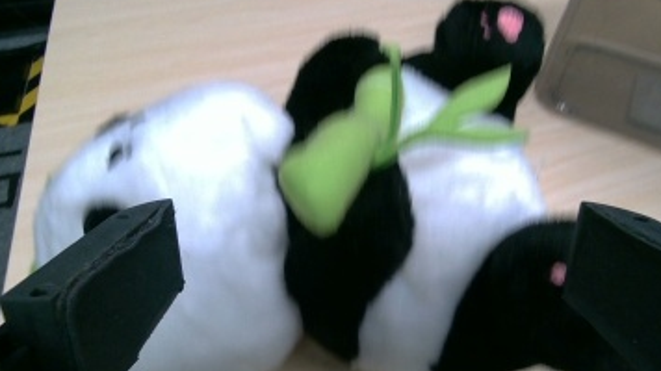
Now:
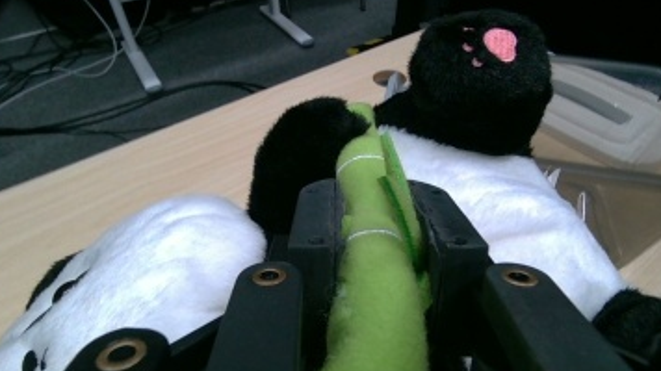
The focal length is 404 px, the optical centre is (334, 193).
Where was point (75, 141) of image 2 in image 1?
hidden
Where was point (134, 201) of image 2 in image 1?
[235, 10]
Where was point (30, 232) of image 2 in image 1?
[131, 13]
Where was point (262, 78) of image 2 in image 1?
hidden
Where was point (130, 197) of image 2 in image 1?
[232, 6]
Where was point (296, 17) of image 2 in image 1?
out of view
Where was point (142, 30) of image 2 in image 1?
out of view
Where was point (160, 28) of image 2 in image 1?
out of view
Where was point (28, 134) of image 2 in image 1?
hidden
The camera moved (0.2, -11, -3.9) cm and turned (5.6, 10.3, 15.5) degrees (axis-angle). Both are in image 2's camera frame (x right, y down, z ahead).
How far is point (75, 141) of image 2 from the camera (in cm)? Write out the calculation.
Same point in image 1: hidden, so can't triangulate
Depth by eye ≈ 147.9 cm
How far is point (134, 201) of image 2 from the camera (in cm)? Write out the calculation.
Same point in image 1: (235, 10)
Lens distortion: small
Corrected for the turn = (235, 10) rotated by (-5.6, -10.3, -15.5) degrees = (117, 88)
Shift in y = 88 - 201 = -113 px
Pixels from centre = 88 - 193 = -105 px
Depth = (focal length * move down - pixels from centre * move ahead) / shift = (404 * (-11) - (-105) * (-3.9)) / (-113) = (-4444 - 409.5) / (-113) = -4853.5 / (-113) = 43.0 cm
